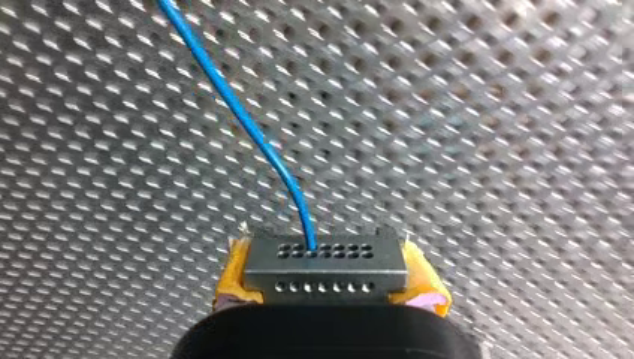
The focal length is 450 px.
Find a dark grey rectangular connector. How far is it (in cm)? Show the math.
Pixel: (353, 271)
Edge pixels: (245, 267), (404, 265)
Size in pixels = √((404 - 245)² + (267 - 265)²) = 159 px
True size ≈ 4.0 cm
Depth = focal length × true size / size in pixels = 450 × 4.0 / 159 = 11.3 cm
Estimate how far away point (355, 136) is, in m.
0.28
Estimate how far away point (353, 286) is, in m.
0.11
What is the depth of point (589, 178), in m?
0.28
